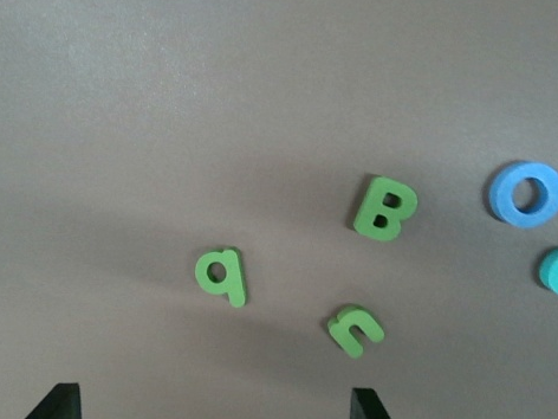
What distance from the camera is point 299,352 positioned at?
0.26 meters

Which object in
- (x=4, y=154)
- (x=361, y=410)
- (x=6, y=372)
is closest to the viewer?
(x=361, y=410)

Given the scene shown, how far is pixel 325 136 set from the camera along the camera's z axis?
0.24 meters

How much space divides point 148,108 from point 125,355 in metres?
0.14

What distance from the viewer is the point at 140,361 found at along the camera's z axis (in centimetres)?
25.8

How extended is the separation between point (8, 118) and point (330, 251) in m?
0.18

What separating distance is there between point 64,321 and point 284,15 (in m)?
0.20

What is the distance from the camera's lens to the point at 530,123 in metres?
0.24

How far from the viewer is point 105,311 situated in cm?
25.2

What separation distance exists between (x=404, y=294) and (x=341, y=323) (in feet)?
0.13

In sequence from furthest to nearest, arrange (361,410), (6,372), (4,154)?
1. (6,372)
2. (4,154)
3. (361,410)

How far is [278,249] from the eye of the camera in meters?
0.25

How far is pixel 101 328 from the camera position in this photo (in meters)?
0.25

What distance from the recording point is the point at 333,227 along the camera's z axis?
24.6cm

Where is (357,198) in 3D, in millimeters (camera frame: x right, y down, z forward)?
(41, -6, 244)

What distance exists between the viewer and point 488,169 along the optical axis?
24.3cm

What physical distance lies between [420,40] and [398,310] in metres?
0.14

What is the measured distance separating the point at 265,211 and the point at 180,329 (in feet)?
0.28

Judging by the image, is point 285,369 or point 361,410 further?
point 285,369

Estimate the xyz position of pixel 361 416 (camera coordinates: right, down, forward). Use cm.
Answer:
(2.4, 6.0, 13.3)

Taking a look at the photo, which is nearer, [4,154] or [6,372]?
[4,154]

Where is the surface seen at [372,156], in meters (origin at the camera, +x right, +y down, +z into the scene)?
(0.048, -0.027, 0.240)

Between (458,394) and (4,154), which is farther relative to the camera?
(458,394)
